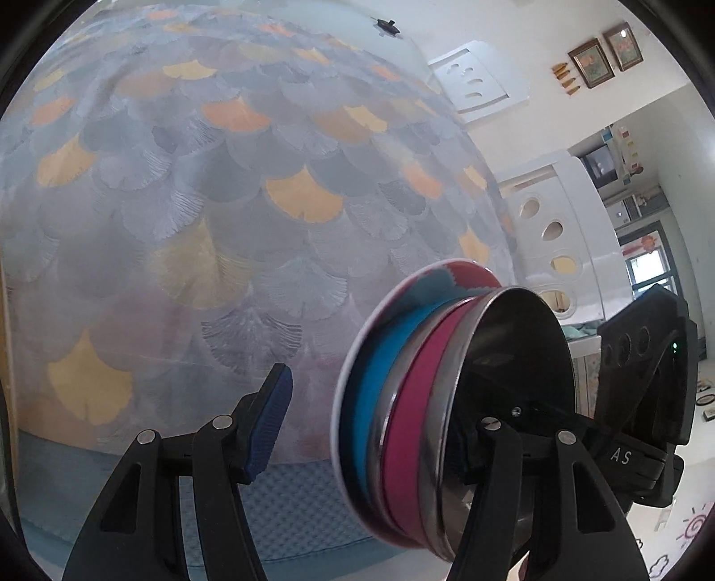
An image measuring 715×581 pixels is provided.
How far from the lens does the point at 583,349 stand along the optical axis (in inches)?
12.54

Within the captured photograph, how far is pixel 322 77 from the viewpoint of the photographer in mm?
239

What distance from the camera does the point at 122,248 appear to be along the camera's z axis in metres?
0.108

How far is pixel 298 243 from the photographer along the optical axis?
0.551ft

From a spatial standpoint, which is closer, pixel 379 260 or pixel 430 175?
pixel 379 260

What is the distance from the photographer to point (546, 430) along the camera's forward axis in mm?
89

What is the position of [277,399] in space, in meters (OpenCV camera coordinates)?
(-0.031, 0.040, 0.101)

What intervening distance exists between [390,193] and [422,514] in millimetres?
230

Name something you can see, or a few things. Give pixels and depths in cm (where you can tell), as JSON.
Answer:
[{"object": "blue quilted cover", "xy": [291, 501], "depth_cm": 11.9}, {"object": "steel-rimmed blue bowl", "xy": [384, 395]}, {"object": "steel-rimmed pink bowl", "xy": [411, 416]}, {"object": "fan-patterned tablecloth", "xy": [179, 201], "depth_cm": 13.2}]

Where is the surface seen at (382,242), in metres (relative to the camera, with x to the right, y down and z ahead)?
(0.021, -0.042, 0.205)

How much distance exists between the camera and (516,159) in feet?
1.413

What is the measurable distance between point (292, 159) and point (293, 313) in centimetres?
11.7

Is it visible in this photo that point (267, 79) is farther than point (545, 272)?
No

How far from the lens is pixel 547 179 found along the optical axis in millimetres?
382

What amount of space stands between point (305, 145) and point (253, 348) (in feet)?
0.527

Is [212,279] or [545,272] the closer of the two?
[212,279]

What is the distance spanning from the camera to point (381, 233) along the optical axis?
0.208 m

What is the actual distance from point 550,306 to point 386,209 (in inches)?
13.62
